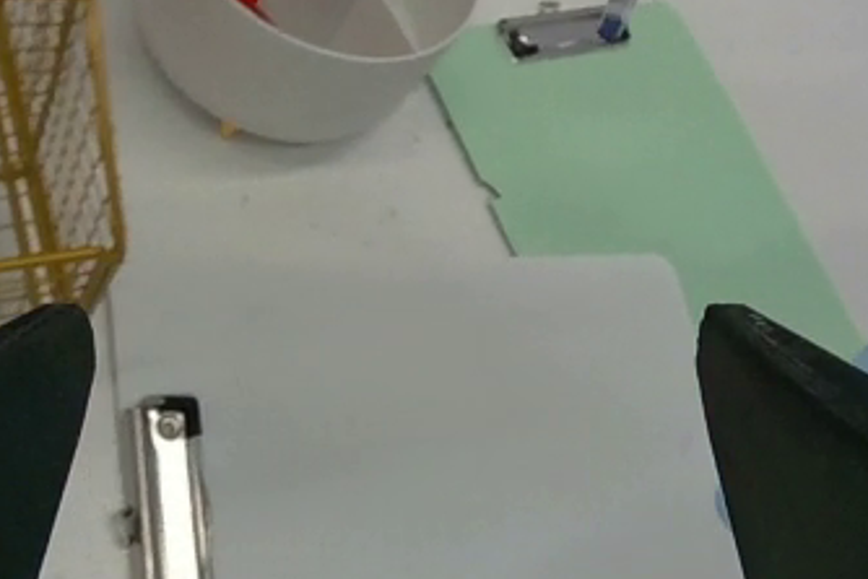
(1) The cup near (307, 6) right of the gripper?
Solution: No
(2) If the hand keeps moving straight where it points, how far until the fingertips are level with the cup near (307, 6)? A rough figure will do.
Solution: 27 cm
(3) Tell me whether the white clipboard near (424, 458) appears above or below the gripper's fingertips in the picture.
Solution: Below
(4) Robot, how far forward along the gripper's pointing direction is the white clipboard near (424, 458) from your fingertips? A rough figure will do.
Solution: 12 cm
